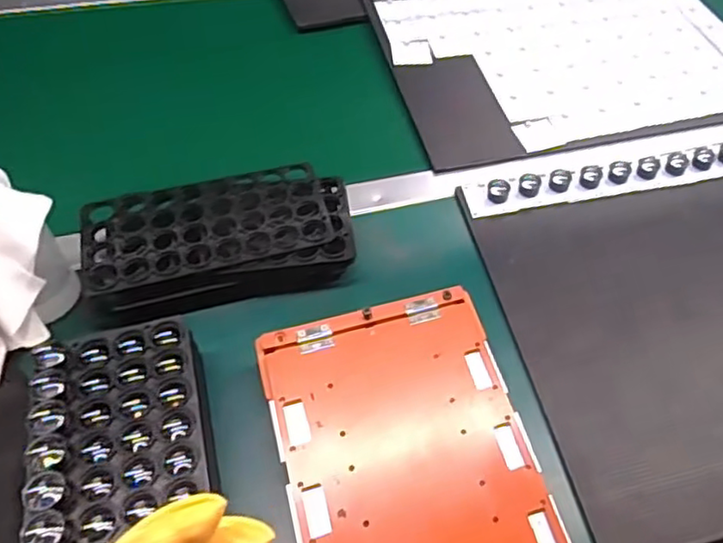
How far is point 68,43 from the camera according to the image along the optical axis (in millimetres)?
887

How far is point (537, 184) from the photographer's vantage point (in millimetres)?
602

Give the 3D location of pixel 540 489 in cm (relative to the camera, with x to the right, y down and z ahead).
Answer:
(12.1, 14.6, 41.5)

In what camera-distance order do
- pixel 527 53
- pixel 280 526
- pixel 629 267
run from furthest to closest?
pixel 527 53 → pixel 629 267 → pixel 280 526

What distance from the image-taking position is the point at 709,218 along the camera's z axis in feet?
1.962

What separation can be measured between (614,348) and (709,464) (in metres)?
0.128

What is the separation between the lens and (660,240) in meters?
0.599

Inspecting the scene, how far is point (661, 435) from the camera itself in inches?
18.07

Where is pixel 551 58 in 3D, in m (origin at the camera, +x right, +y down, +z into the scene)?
(0.238, -0.267, 0.745)

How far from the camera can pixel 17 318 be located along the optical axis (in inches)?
18.64

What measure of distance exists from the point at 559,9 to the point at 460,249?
0.445m

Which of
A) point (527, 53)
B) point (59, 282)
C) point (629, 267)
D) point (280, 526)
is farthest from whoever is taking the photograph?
point (527, 53)

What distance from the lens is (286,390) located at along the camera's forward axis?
0.458 meters

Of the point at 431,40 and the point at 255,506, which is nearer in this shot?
the point at 255,506

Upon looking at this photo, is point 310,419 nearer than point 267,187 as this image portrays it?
Yes

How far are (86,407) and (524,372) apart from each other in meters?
0.314

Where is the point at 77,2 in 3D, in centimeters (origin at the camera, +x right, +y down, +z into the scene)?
(-37.4, -36.0, 86.9)

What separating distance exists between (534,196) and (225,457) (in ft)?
1.189

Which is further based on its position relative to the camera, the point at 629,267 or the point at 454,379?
the point at 629,267

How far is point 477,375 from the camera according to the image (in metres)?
0.462

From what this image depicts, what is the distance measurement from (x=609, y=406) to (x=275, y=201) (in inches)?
13.10

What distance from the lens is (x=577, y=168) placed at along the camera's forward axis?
60.6cm

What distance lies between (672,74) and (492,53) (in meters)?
0.225
